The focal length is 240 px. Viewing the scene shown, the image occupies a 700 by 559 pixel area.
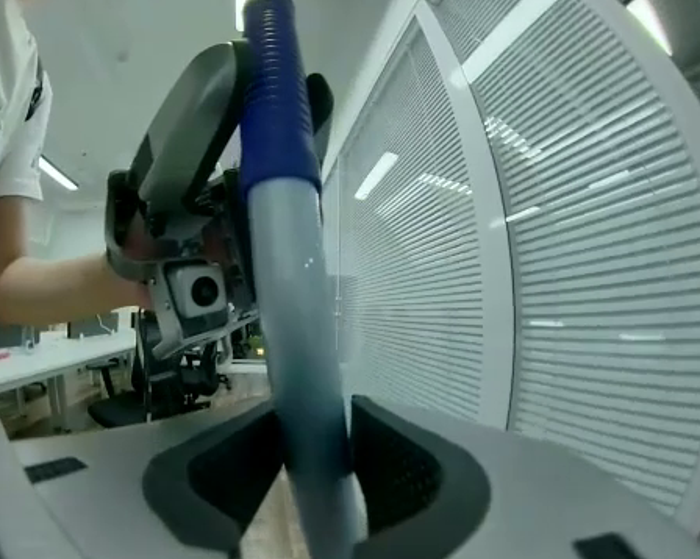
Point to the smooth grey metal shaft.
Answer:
(297, 336)

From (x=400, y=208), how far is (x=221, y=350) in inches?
118.21

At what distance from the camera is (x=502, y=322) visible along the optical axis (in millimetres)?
512

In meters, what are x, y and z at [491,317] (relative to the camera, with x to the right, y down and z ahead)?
(0.350, 0.091, 0.544)

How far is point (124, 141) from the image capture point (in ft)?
7.284

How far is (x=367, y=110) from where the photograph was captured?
4.343 ft

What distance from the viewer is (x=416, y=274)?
2.849ft

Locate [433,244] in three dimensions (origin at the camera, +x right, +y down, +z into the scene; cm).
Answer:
(28.2, -11.8, 78.2)

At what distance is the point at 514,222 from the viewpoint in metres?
0.499

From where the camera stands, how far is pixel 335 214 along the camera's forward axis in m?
1.912

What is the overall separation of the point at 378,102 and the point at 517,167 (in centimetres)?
103.3

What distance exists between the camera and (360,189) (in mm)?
1411

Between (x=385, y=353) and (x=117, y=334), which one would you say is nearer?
(x=385, y=353)

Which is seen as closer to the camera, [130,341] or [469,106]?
[469,106]

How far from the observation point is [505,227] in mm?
517

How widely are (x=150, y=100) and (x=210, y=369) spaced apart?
324.3cm

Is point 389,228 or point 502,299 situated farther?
point 389,228

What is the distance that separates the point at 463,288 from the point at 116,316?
3389mm
